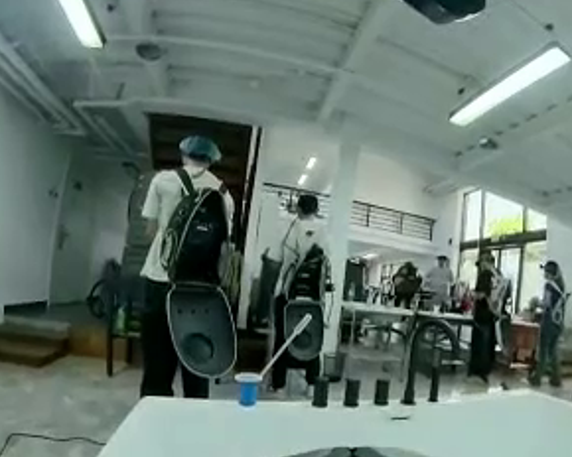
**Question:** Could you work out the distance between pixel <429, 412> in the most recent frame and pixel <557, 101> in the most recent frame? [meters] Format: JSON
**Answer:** {"value_m": 2.85}

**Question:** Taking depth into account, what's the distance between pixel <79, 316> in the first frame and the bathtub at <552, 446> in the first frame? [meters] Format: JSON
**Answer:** {"value_m": 4.29}

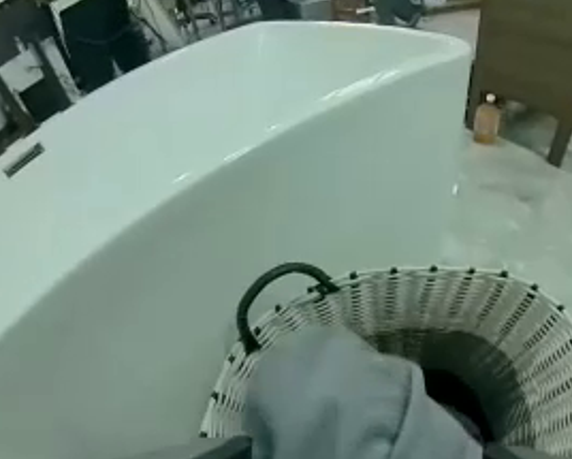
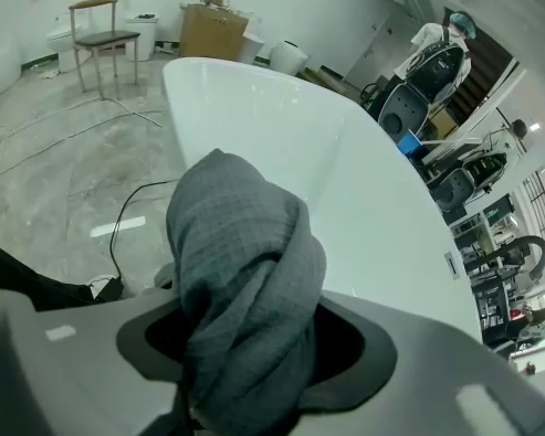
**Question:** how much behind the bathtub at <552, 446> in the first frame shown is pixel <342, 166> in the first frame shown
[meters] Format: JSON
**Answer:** {"value_m": 2.57}

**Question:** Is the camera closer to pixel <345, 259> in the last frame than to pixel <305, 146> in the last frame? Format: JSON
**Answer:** {"value": false}

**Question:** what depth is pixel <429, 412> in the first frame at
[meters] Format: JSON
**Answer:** {"value_m": 0.73}

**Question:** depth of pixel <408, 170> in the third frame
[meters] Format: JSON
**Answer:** {"value_m": 0.49}

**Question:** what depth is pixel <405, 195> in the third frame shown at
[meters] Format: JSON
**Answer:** {"value_m": 0.51}

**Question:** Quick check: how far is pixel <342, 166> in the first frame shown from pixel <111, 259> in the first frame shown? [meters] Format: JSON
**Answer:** {"value_m": 3.67}

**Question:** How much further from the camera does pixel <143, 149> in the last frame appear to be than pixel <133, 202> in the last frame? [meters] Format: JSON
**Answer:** {"value_m": 0.10}

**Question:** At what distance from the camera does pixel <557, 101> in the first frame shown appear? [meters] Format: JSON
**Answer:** {"value_m": 1.95}

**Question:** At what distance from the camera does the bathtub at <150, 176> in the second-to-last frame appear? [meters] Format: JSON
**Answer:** {"value_m": 0.83}

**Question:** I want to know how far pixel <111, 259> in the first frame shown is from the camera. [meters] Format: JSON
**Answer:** {"value_m": 4.43}

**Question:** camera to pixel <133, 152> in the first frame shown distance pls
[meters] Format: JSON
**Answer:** {"value_m": 4.18}

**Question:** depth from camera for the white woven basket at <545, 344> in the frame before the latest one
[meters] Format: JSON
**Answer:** {"value_m": 0.29}

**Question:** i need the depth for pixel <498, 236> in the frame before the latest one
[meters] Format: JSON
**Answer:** {"value_m": 0.85}

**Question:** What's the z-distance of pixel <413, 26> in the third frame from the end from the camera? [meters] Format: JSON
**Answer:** {"value_m": 1.87}

